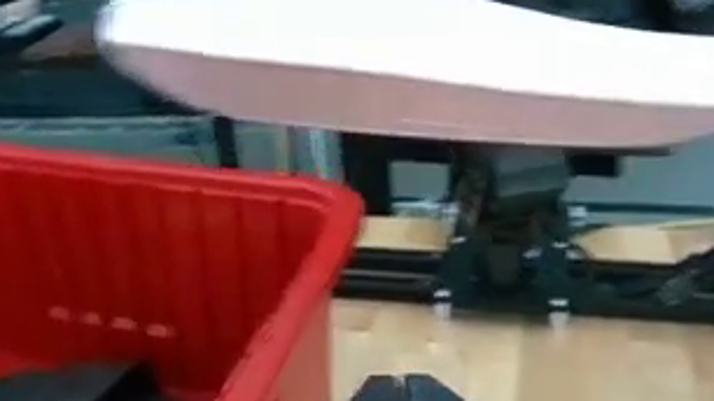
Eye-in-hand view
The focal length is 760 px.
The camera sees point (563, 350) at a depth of 67.6 centimetres.
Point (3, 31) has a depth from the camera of 233.4 centimetres.
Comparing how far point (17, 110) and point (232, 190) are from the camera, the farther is point (17, 110).
